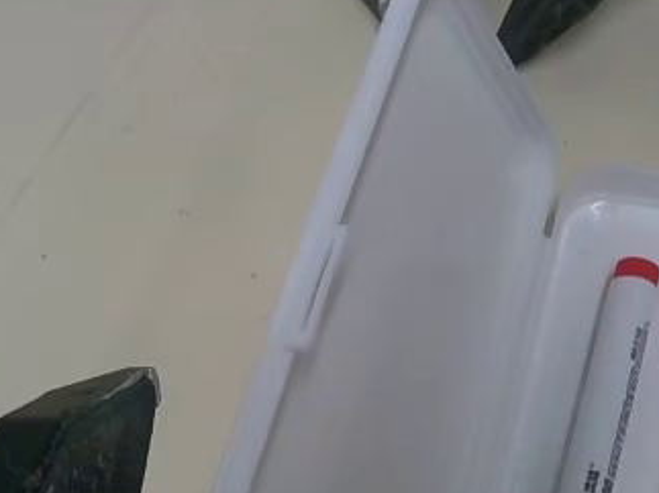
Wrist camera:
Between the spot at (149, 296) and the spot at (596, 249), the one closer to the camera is the spot at (596, 249).
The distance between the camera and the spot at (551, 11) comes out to 26.1 centimeters.
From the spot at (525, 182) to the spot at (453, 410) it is 7.6 centimeters.
